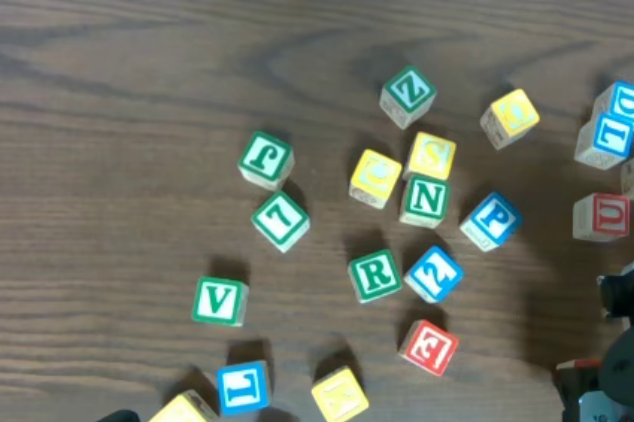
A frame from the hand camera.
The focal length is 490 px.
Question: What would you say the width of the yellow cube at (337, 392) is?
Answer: 30 millimeters

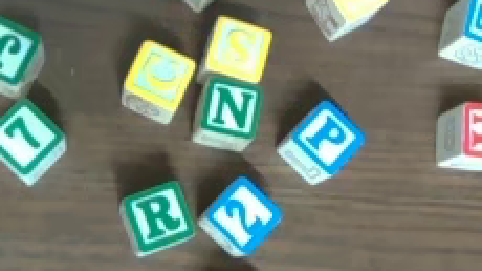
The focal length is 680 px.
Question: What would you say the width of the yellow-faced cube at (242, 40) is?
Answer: 31 millimeters

